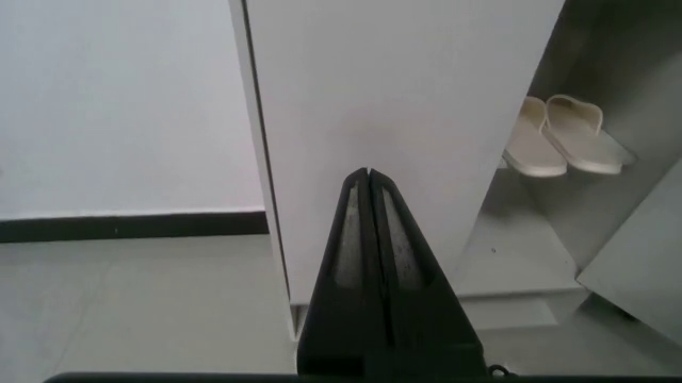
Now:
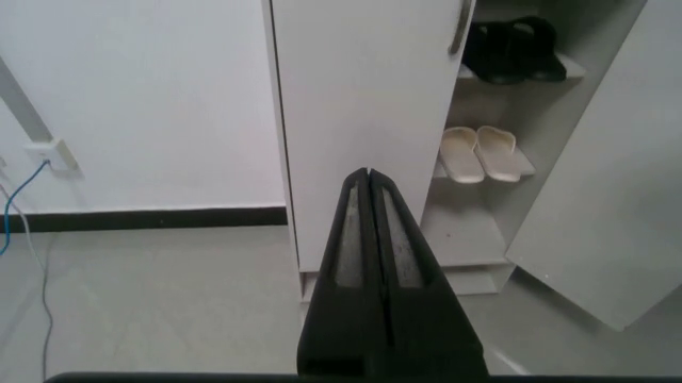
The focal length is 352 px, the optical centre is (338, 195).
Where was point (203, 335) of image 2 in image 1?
out of view
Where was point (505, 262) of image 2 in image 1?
[576, 288]
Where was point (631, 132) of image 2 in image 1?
out of view
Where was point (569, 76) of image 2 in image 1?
out of view
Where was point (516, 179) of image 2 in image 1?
[614, 169]
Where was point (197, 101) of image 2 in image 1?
[145, 64]
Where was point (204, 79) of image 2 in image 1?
[151, 30]
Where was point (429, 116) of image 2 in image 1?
[507, 54]
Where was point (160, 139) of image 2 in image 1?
[100, 120]
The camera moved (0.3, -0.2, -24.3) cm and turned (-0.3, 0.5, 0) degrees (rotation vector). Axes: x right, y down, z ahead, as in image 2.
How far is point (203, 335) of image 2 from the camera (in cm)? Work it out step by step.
Match in image 1: out of view, so can't triangulate
Depth by eye ≈ 86.4 cm
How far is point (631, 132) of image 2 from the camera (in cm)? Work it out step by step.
Match in image 1: out of view, so can't triangulate
Depth by eye ≈ 54.9 cm
